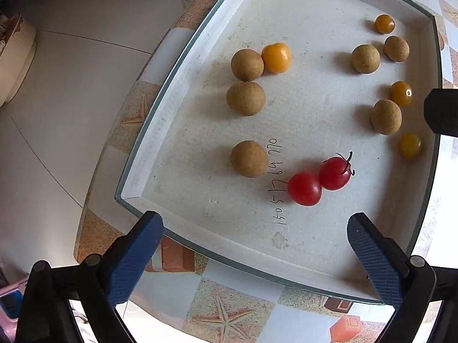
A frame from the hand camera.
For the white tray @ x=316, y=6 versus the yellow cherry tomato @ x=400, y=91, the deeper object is the white tray.
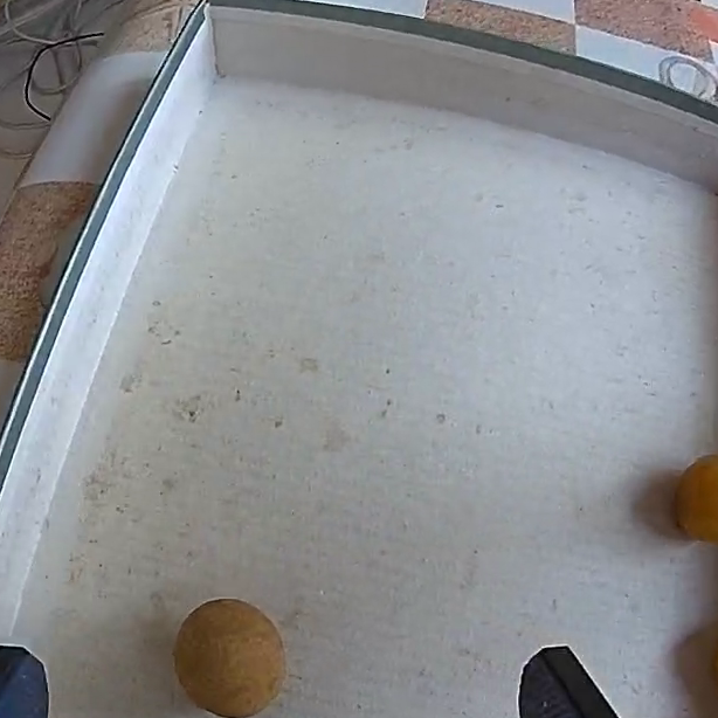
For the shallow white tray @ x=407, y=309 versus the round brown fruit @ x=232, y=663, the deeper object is the shallow white tray.
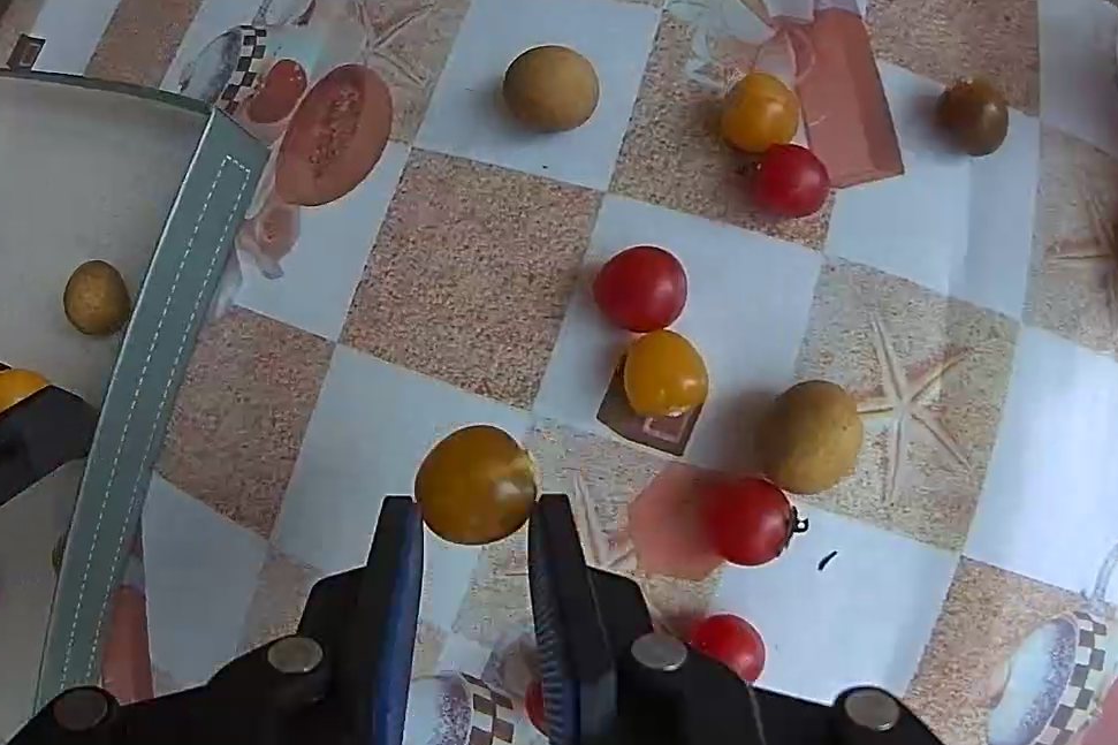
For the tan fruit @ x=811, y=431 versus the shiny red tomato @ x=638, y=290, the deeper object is the shiny red tomato.
